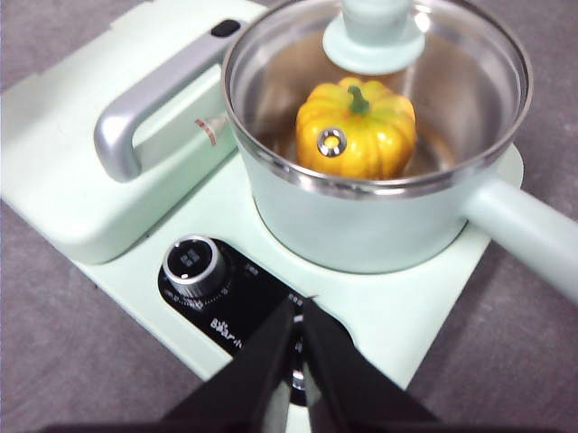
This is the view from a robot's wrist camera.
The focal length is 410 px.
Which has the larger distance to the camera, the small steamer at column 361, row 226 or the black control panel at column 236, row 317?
black control panel
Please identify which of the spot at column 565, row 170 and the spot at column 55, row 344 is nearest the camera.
spot at column 55, row 344
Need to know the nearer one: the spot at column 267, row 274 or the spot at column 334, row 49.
spot at column 334, row 49
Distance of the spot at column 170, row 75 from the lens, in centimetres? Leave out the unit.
25.3
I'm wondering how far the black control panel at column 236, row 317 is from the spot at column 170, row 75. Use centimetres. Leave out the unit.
15.4
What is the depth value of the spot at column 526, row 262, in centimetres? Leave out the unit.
19.8
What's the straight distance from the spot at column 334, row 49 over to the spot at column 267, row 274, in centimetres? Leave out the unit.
13.6
